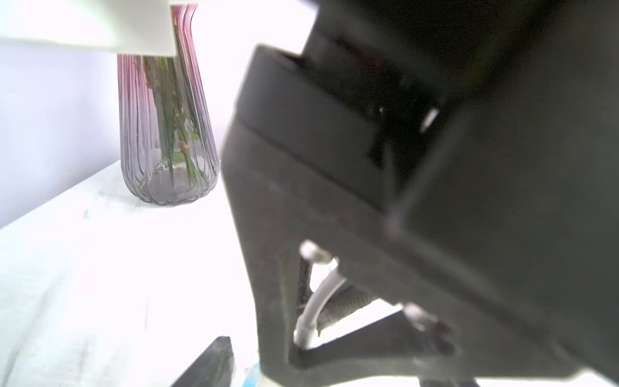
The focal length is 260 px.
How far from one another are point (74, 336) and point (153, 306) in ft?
0.152

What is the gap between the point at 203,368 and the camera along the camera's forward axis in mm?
78

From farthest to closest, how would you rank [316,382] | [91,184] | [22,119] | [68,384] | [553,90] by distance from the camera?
[91,184] > [22,119] > [68,384] > [316,382] > [553,90]

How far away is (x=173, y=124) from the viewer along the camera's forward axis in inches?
11.68

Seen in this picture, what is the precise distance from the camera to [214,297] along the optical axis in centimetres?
22.9

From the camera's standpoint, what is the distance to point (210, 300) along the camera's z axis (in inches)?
8.91

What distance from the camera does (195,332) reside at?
7.98 inches

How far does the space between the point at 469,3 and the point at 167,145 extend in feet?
1.068

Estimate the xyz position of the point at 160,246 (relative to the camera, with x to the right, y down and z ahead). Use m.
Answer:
(-0.142, 0.049, 0.267)

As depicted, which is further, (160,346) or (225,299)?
(225,299)

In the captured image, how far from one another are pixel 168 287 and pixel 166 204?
0.117m

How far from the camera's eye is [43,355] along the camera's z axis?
0.593 ft

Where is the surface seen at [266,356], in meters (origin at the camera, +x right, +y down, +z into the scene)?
(-0.013, 0.047, 0.081)

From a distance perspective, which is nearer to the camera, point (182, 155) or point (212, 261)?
point (212, 261)

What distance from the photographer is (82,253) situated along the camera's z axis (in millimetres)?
251

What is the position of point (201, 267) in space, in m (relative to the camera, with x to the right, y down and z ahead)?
(-0.098, 0.065, 0.253)

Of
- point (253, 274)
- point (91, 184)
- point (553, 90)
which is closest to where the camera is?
point (553, 90)

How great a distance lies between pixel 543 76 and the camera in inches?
1.10

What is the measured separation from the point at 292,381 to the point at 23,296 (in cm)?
24.3

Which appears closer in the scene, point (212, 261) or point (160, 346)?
point (160, 346)

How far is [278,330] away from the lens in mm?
73

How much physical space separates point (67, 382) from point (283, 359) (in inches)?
6.90

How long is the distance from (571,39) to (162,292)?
0.267 meters
